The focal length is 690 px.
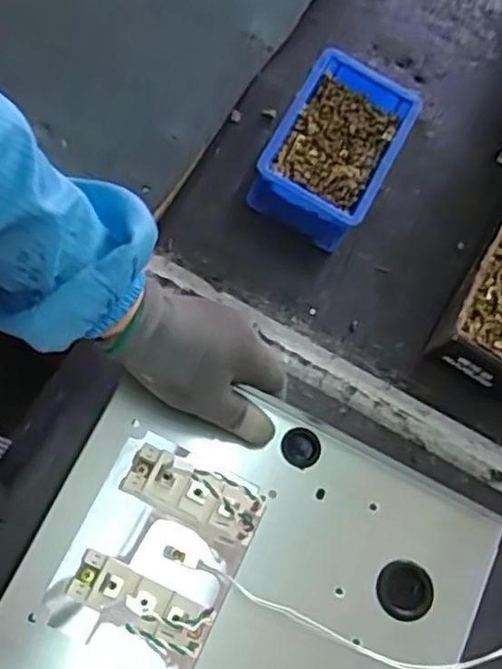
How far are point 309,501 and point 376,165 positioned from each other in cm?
30.8

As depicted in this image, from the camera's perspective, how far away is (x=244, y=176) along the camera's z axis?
659 mm

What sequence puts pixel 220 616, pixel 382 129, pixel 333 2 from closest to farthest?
pixel 220 616 < pixel 382 129 < pixel 333 2

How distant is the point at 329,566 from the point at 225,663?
0.103 m

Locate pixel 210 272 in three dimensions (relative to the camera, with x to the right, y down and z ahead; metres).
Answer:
(-0.038, -0.050, 0.616)

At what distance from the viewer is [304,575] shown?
0.474 metres

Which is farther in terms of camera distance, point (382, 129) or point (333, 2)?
point (333, 2)

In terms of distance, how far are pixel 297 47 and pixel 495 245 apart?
0.288 metres

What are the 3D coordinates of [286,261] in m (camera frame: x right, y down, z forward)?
(0.029, -0.060, 0.640)

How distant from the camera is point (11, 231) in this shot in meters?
0.385

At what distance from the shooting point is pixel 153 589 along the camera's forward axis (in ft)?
1.357

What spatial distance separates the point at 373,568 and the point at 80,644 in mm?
215

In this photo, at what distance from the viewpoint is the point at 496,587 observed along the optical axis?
582 mm

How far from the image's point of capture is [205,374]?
45.4 cm

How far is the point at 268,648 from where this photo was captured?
1.466ft

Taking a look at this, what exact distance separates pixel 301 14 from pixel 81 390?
1.457ft

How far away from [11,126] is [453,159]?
18.72 inches

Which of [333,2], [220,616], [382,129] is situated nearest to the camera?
[220,616]

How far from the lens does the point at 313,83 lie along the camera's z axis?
2.177ft

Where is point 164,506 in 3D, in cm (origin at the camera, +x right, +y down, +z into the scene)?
(-5.9, 11.7, 44.6)

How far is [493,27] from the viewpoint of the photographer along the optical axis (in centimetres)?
80.6

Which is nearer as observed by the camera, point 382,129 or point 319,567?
point 319,567
